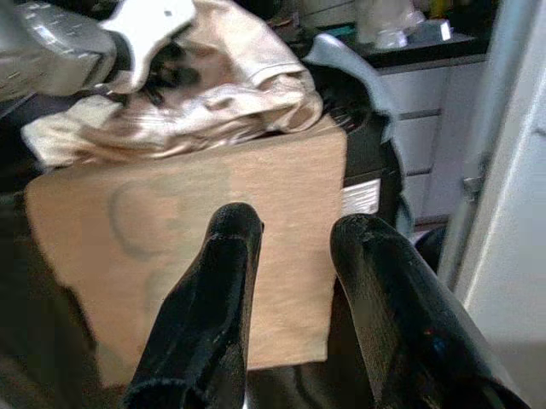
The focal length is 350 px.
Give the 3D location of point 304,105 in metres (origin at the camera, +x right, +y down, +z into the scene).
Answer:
(0.039, -0.105, 0.380)

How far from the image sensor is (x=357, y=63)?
0.421 metres

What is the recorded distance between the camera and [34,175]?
0.372 m

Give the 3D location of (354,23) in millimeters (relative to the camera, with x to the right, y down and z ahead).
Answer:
(296, -615, 1190)

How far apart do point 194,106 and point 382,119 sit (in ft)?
0.677

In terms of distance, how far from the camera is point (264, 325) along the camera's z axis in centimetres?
44.9

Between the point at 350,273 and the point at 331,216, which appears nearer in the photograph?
the point at 350,273

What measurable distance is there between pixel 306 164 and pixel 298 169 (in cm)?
1.1

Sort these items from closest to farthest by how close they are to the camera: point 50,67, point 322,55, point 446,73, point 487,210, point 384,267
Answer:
point 384,267 → point 50,67 → point 487,210 → point 322,55 → point 446,73

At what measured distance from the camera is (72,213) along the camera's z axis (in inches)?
14.27

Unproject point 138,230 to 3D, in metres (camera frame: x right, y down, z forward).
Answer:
(-0.143, 0.034, 0.376)

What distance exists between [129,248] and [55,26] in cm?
22.5

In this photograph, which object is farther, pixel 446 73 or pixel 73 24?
pixel 446 73

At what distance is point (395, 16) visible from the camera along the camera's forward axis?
977mm

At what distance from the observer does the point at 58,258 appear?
38.5 centimetres

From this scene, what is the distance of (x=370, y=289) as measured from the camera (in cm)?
7.4

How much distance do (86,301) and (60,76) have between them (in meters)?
0.277

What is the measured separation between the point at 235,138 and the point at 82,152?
161mm

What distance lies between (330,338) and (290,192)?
0.795 ft

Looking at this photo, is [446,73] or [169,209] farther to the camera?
[446,73]

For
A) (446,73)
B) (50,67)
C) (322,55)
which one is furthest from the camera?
(446,73)

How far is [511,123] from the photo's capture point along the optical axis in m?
0.296

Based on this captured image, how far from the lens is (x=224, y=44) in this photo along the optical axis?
37.5 cm
